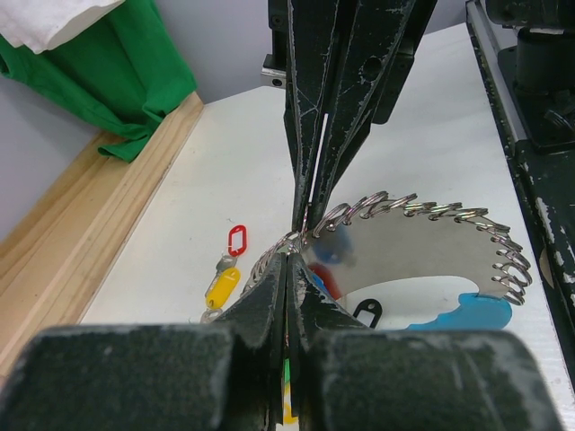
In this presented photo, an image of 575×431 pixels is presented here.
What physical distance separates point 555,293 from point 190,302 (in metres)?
0.323

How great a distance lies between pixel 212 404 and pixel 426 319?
0.860ft

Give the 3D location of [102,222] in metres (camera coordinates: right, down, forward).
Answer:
(-0.259, 0.010, 0.475)

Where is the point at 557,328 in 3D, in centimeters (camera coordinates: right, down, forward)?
(17.1, 7.3, 22.4)

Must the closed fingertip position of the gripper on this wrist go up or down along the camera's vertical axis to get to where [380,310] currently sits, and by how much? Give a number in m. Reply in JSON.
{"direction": "down", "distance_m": 0.057}

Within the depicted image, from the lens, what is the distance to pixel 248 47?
0.689 m

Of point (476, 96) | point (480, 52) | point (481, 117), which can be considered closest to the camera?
point (481, 117)

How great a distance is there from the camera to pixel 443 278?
0.910 feet

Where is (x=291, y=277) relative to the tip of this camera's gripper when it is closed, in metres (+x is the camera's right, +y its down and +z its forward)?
(0.002, 0.001, -0.037)

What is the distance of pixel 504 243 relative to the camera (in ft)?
0.498

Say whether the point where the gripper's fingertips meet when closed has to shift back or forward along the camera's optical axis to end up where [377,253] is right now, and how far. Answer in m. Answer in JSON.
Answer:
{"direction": "forward", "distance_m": 0.019}

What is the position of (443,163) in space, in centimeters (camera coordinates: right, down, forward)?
(15.6, -5.3, 36.2)

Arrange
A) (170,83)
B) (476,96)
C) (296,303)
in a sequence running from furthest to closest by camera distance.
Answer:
(170,83) → (476,96) → (296,303)

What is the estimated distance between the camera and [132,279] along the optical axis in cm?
43.9

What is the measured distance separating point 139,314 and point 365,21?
37.5 centimetres

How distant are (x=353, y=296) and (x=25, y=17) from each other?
603mm

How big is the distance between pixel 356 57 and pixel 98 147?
69.4 centimetres

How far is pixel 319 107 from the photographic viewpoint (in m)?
0.149

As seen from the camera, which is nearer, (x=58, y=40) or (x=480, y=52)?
(x=480, y=52)

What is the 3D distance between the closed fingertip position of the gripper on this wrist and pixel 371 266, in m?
0.048

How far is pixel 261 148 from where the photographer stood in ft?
1.747

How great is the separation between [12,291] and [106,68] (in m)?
0.406

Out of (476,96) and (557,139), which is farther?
(476,96)

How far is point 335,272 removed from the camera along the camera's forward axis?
176 millimetres

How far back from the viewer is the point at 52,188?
0.652 metres

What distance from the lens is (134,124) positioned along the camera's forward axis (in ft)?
2.334

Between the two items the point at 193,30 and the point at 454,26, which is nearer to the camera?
the point at 454,26
